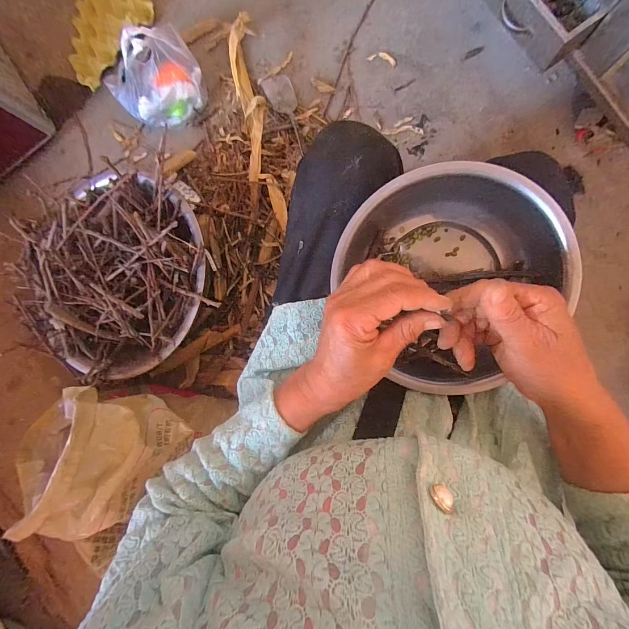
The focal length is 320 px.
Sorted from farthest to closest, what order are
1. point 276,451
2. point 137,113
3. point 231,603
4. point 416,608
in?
point 137,113 → point 276,451 → point 231,603 → point 416,608

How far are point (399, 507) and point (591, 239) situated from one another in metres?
0.776

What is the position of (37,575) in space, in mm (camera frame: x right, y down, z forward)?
(-632, 595, 740)

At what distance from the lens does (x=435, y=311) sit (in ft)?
0.782

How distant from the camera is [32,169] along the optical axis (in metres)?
0.745

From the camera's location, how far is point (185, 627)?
17.4cm

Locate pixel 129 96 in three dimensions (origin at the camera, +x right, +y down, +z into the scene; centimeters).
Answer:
(-38.5, -45.5, 67.7)

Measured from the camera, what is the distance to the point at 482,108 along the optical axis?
707 millimetres

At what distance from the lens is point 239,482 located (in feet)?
0.905

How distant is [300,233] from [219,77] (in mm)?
660

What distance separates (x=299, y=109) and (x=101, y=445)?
2.472 ft

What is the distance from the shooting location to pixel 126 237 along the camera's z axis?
632mm

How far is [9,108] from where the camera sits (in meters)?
0.658

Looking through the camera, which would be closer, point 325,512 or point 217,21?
point 325,512

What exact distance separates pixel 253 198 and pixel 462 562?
0.696m

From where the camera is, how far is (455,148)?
2.336ft

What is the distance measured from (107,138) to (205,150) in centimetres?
25.6

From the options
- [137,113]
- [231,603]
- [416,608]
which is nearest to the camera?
[416,608]

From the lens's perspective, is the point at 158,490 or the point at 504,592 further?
the point at 158,490

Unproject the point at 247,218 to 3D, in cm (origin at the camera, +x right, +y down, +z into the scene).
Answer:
(-14.8, -21.1, 71.2)

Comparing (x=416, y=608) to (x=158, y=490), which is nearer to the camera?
(x=416, y=608)

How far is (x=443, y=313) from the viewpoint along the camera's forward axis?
0.784ft

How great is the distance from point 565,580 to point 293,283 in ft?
0.958
